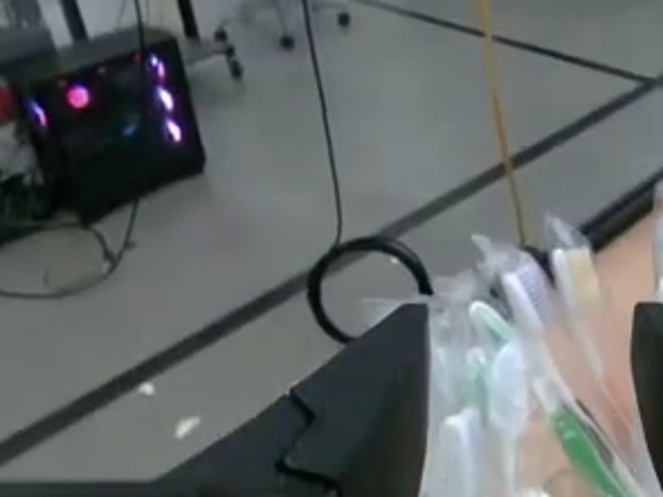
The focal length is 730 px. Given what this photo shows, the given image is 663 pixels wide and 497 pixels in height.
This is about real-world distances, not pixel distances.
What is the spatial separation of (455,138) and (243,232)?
834 millimetres

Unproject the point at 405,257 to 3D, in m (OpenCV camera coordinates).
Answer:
(0.165, 0.019, 1.583)

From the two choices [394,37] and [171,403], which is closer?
[171,403]

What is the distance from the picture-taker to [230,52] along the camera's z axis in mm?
3290

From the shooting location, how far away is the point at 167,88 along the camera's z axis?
2448 mm

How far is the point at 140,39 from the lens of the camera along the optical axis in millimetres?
2378

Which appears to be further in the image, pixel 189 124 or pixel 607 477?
pixel 189 124

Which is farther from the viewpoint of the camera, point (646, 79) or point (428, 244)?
point (646, 79)

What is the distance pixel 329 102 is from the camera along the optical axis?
2.943m

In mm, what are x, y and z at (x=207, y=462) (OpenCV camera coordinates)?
(-10, 18, 67)

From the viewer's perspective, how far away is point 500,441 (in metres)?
0.249

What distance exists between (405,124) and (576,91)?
0.704 m

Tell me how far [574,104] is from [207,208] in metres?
1.387

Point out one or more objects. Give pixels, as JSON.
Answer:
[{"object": "cup", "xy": [524, 441]}]

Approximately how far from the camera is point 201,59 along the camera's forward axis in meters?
3.274

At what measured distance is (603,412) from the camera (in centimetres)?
31.6

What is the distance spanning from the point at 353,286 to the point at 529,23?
2.123 meters

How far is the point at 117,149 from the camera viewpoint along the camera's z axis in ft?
7.920
